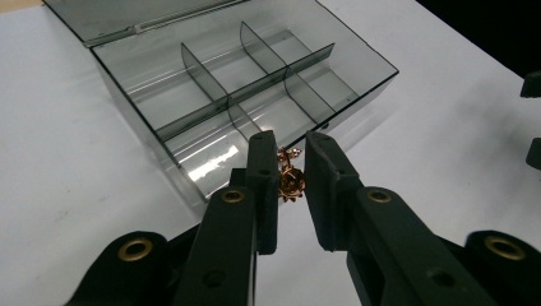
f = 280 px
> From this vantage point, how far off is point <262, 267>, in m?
0.166 m
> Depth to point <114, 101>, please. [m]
0.201 m
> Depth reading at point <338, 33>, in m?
0.239 m
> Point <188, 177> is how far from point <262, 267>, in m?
0.073 m
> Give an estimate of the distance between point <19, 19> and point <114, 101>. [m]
0.110 m
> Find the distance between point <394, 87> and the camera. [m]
0.276 m
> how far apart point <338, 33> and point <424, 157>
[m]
0.130 m
